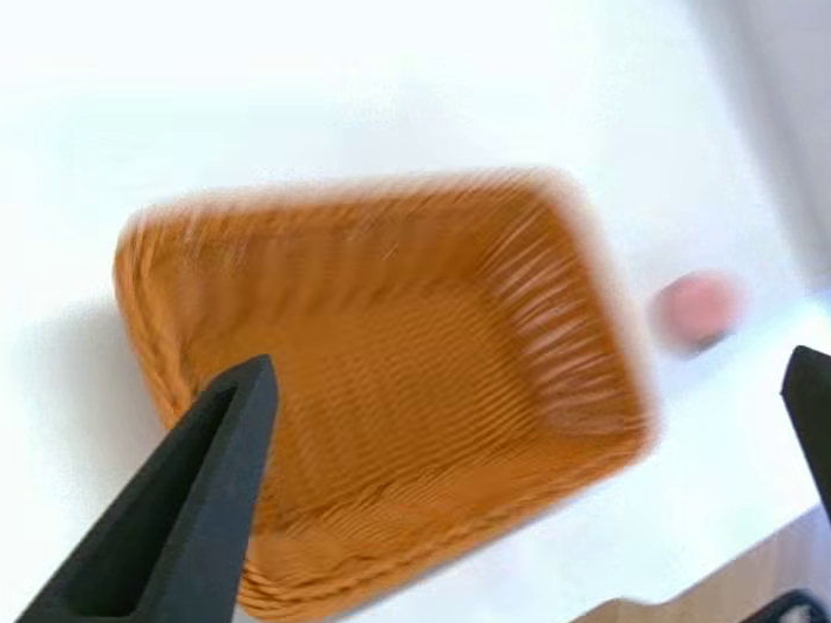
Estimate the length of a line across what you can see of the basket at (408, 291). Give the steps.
Actual size ≈ 20.0 cm
Edges: (314, 197), (464, 552)
Apparent size = √((464 - 314)² + (552 - 197)²) = 385 px
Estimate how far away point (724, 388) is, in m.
0.713
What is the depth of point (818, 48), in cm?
78.8
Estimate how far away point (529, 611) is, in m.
0.517
